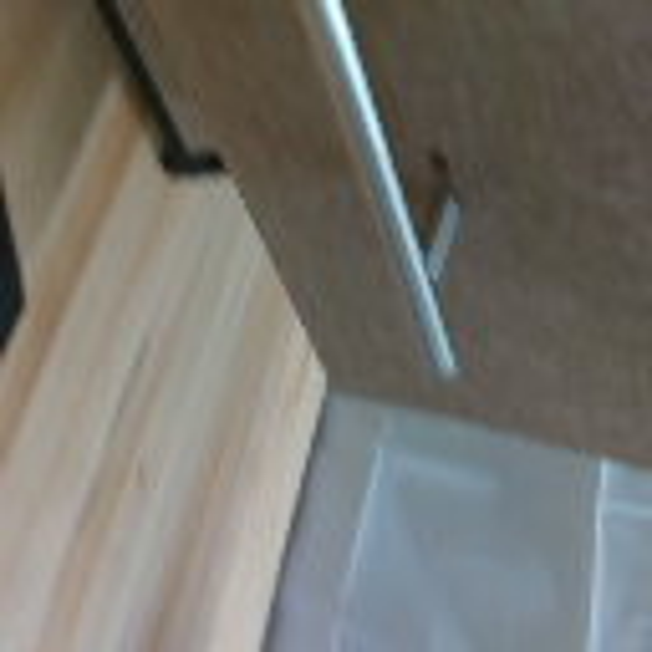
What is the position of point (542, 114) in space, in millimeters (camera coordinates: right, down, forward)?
(66, -48, 194)

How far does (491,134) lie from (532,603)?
50.0 cm

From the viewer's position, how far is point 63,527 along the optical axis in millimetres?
461

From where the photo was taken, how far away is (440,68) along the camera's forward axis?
0.200 m

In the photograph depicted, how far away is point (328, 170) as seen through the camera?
254 millimetres

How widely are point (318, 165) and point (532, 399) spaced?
0.421ft

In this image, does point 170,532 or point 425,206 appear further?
point 170,532

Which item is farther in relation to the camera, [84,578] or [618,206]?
[84,578]

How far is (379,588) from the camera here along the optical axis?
666 mm

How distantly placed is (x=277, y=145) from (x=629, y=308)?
14.2cm

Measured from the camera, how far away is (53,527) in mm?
454

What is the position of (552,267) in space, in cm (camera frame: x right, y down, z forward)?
(8.3, -1.6, 23.2)

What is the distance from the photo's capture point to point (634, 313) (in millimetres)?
229

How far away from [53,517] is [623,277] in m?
0.396

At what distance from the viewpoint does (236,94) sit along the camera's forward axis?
0.251 metres

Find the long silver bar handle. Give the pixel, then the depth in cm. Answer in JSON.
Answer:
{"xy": [384, 180], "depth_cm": 18.9}

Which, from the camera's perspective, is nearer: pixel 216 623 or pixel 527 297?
pixel 527 297

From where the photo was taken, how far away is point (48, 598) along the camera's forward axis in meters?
0.452
